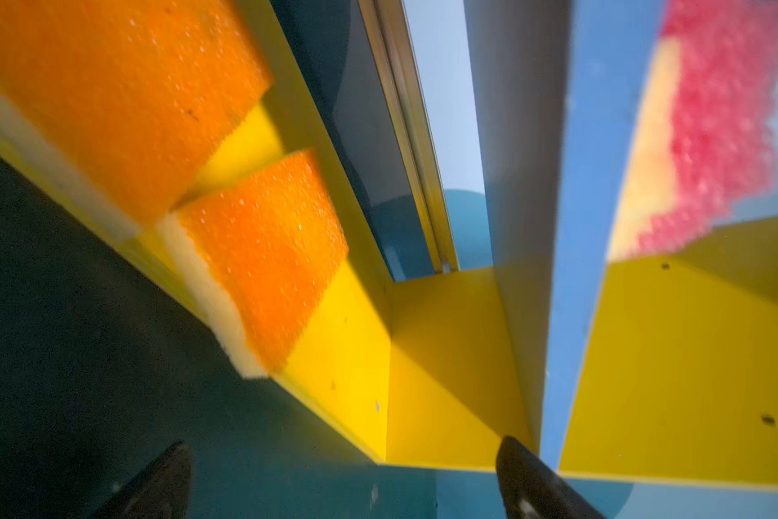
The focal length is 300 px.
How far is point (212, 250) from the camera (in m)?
0.10
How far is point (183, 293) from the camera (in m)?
0.12
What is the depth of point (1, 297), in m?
0.08
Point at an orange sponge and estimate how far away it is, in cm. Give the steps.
Location: (256, 242)
Edges: (234, 186), (302, 330)
Apparent size = √((302 - 234)² + (330 - 186)²) = 159 px
Actual size ≈ 6.5 cm
Depth = focal length · actual size / apparent size = 300 · 6.5 / 159 = 12.3 cm
